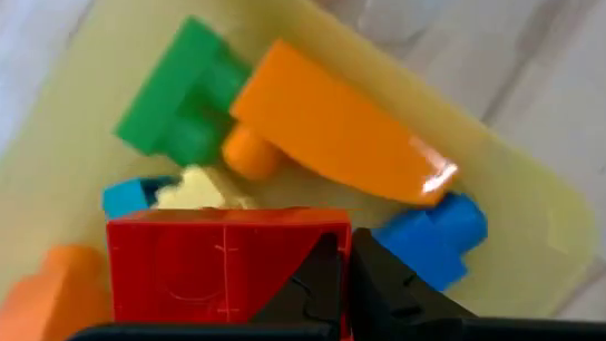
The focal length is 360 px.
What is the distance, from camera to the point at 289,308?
0.203 feet

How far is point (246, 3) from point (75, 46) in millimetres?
99

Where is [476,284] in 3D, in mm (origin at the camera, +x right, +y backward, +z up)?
(87, -179, -58)

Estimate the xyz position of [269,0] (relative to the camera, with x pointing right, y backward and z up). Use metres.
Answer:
(-0.017, -0.188, 0.087)

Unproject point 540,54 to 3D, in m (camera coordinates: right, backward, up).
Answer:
(0.115, -0.175, 0.056)

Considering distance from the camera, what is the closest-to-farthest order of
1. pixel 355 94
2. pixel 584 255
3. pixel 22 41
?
pixel 355 94
pixel 584 255
pixel 22 41

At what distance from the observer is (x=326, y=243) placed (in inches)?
3.70

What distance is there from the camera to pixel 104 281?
18.7cm

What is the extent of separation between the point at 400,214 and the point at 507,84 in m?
0.082

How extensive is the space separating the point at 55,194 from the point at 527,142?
0.253 meters

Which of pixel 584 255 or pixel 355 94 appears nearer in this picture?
pixel 355 94

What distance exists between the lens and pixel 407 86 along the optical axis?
0.182 metres

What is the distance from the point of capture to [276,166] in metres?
0.171

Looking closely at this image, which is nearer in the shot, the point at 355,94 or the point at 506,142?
the point at 355,94

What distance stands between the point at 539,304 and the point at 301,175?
136mm

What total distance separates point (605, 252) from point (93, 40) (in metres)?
0.286

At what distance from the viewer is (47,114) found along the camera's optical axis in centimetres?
20.2

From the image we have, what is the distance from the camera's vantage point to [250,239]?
0.322 ft

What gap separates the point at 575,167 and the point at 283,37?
0.518ft

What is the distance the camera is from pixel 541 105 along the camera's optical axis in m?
0.175

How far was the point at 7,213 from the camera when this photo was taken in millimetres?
206

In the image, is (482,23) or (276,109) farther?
(482,23)

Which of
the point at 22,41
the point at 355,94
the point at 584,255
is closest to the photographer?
the point at 355,94
